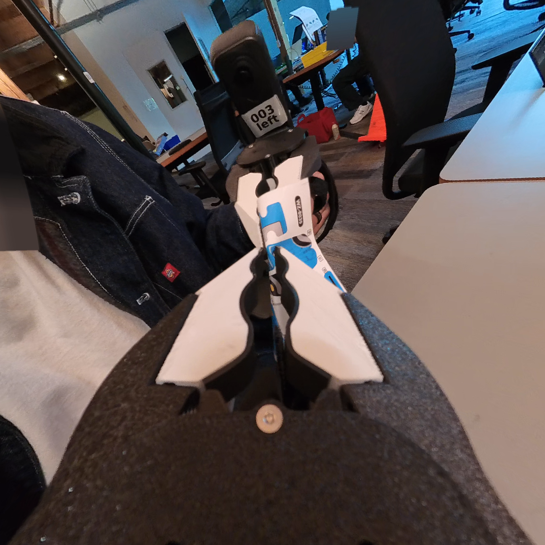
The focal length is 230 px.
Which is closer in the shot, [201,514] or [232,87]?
[201,514]

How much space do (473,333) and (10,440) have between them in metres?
0.427

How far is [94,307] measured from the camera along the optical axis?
0.268 metres

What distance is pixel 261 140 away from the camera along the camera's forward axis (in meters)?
0.240

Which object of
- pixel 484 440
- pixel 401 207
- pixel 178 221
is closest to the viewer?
pixel 484 440

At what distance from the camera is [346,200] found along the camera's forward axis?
166.5 cm

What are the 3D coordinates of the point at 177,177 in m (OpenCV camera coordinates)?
(-1.015, -1.015, 2.451)

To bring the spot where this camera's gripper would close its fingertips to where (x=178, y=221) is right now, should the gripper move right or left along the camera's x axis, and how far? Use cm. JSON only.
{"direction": "left", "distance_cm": 14.0}

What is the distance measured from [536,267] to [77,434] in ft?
1.114

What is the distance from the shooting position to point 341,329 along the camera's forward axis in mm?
79

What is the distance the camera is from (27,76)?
14.004 ft

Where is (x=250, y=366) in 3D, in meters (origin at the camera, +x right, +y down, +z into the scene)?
(-0.007, 0.031, 0.075)

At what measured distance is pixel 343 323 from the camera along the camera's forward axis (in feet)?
0.266

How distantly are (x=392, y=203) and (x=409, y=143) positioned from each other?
87.1 cm

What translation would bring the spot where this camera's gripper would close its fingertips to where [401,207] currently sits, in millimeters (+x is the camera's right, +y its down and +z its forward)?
(762, -369, 1196)

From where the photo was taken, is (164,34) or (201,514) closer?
(201,514)

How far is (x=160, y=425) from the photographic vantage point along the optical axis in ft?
0.166

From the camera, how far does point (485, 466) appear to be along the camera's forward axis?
0.497ft

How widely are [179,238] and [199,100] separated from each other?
1.414 meters

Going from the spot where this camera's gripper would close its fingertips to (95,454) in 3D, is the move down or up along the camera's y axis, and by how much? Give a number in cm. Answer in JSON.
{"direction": "down", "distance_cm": 5.4}

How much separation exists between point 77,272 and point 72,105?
699.0 cm

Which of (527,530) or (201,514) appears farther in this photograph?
(527,530)

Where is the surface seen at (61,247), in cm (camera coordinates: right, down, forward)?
(-22.6, -2.6, 24.5)

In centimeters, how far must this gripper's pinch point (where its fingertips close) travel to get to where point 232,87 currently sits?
15.5

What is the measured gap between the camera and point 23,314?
22.7 cm

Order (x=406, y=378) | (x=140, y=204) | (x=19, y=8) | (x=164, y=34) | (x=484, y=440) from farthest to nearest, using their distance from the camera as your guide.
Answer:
(x=164, y=34) → (x=19, y=8) → (x=140, y=204) → (x=484, y=440) → (x=406, y=378)

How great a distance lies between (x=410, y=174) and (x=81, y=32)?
638.0 cm
